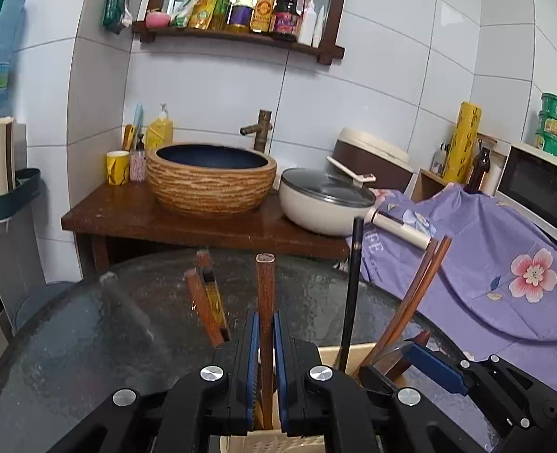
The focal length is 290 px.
| the wooden washstand at (176, 220) observed depth (centimeters) | 70.2 |
| farther of the brown wooden utensil handle at (265, 295) and the spot at (346, 180) | spot at (346, 180) |
| the purple flowered cloth at (500, 267) z-depth (centimeters) | 66.2 |
| larger camera distance the spot at (140, 315) or the lidded white pot at (326, 204) | lidded white pot at (326, 204) |
| measured depth of the spot at (57, 286) (centimeters) | 68.2 |
| distance between the wooden washstand at (176, 220) and the lidded white pot at (326, 204) (centimeters) | 38.5 |
| the spot at (388, 223)-the spot at (144, 279) closer to camera | spot at (144, 279) |
| the woven basin at (210, 181) distance from the spot at (140, 315) (centimeters) | 36.5 |
